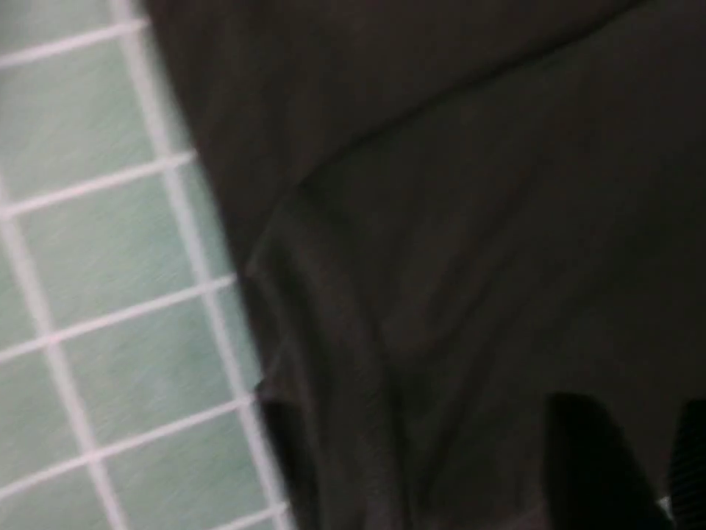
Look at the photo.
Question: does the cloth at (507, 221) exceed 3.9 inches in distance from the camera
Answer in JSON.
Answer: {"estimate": true}

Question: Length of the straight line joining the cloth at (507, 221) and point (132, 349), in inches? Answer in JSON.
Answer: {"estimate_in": 4.9}

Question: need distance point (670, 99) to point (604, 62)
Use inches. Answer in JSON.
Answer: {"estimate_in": 1.0}

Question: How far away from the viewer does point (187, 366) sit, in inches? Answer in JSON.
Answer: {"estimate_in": 8.5}

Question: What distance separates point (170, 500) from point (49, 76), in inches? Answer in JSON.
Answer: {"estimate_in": 5.3}

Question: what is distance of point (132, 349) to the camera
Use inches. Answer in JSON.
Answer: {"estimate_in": 8.3}

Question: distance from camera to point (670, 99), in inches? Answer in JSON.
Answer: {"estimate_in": 7.9}

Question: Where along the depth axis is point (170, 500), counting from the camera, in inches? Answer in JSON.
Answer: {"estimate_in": 8.7}

